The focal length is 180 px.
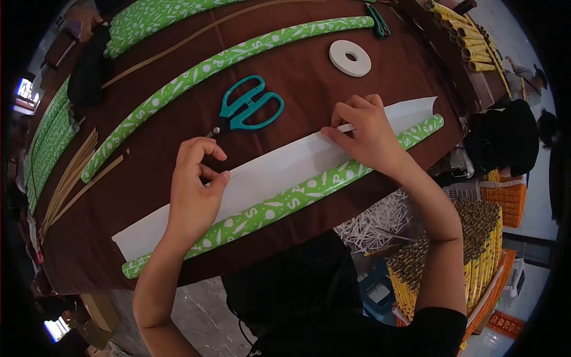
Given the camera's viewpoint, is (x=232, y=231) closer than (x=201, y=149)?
No

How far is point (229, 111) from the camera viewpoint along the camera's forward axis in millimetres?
243

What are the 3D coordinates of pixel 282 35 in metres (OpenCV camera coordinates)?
(-0.005, -0.236, 0.232)

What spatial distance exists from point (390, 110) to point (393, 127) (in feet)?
0.10

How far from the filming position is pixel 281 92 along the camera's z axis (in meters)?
0.26

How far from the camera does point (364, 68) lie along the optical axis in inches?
10.55

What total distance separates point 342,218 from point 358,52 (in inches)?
12.16

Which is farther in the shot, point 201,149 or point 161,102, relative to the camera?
point 161,102

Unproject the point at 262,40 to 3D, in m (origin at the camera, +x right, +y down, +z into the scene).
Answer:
(-0.036, -0.220, 0.227)

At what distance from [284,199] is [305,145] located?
8.5 cm

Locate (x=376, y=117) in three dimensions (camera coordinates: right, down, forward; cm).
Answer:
(11.4, -7.7, 19.7)

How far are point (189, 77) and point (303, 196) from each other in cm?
24.2

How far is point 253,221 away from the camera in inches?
8.89

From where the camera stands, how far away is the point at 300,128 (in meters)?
0.27

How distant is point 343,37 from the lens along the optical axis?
0.27 meters

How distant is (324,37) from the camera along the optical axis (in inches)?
10.57

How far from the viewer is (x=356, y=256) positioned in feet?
3.51

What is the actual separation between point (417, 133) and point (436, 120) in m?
0.08

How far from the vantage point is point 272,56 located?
25.7 cm

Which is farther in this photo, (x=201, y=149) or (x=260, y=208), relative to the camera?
(x=260, y=208)

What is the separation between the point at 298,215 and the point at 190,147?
167 millimetres
